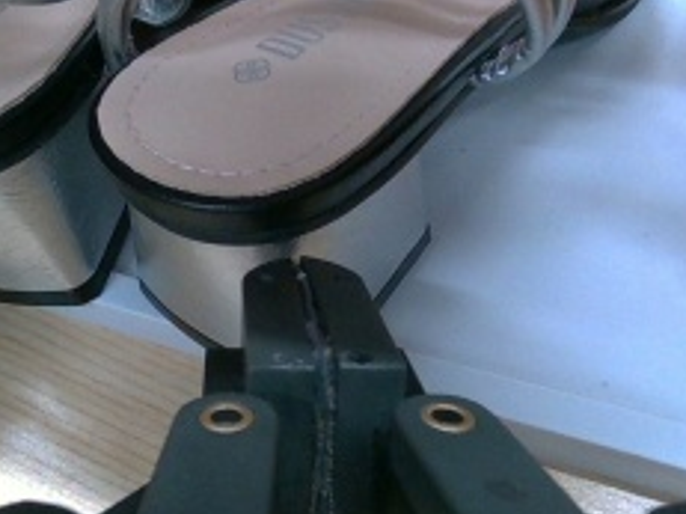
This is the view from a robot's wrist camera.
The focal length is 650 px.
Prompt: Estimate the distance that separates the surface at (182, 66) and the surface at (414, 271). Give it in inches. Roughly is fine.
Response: 3 inches

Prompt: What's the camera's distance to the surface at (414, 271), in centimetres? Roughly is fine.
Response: 15 centimetres

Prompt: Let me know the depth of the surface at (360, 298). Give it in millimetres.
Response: 87 millimetres

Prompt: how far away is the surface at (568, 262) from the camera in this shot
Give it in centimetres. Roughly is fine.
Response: 15 centimetres

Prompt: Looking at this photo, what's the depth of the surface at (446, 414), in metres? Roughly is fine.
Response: 0.07 metres

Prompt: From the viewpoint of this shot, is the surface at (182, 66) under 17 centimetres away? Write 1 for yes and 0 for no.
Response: 1

